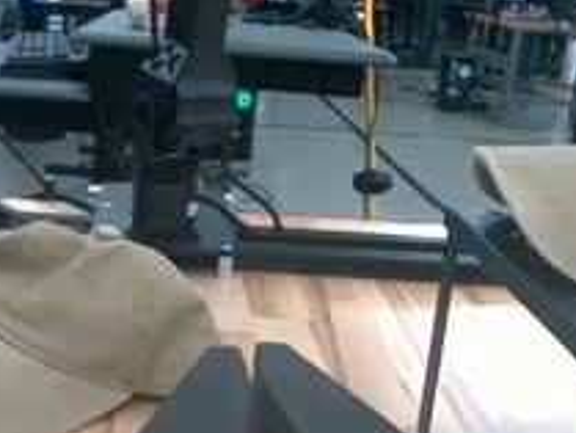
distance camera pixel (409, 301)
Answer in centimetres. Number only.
74.2
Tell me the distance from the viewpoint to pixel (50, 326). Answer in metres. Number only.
0.524
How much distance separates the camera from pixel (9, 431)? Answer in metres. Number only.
0.460
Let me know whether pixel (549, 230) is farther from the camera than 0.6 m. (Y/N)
N.
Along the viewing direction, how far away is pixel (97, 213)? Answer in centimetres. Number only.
79.7
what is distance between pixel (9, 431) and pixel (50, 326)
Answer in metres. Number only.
0.080
